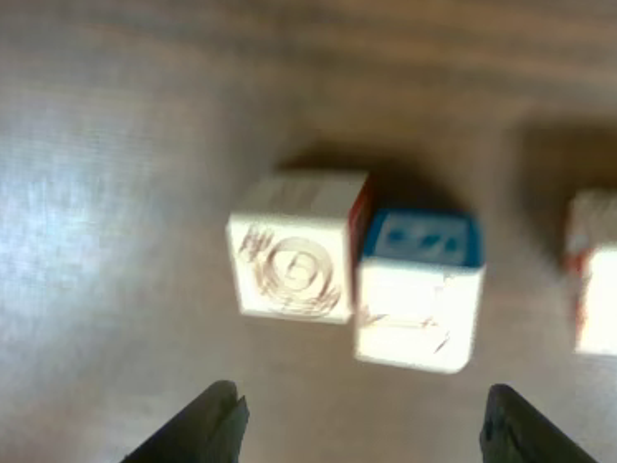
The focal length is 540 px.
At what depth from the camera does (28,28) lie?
0.529 feet

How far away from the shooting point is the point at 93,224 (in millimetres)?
190

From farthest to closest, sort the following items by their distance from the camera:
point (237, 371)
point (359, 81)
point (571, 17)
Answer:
point (237, 371)
point (359, 81)
point (571, 17)

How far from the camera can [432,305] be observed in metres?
0.13

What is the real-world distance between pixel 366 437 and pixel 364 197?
10.5 centimetres

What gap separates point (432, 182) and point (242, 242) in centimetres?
5.5

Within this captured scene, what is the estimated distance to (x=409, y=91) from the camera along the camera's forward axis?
138mm

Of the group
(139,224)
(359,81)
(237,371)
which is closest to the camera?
(359,81)

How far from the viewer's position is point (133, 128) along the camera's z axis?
0.17m

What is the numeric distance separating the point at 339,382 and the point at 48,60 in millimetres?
141

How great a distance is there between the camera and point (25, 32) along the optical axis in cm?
16.2

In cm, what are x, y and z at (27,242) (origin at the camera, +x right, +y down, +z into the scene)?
(-10.1, 0.4, 20.3)

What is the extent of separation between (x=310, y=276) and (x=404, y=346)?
0.03 metres

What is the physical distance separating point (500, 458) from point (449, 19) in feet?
0.32

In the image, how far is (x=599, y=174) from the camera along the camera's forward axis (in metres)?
0.13

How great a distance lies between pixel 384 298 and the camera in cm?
13.5

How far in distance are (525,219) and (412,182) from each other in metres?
0.03

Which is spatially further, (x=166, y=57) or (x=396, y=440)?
(x=396, y=440)

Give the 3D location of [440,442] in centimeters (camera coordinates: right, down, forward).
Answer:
(4.9, 7.7, 19.5)

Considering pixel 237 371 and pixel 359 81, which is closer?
pixel 359 81

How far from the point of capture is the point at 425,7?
12.8 cm

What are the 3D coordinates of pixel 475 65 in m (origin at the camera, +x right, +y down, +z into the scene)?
(0.042, -0.042, 0.131)

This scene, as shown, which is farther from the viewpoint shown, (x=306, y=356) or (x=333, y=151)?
(x=306, y=356)
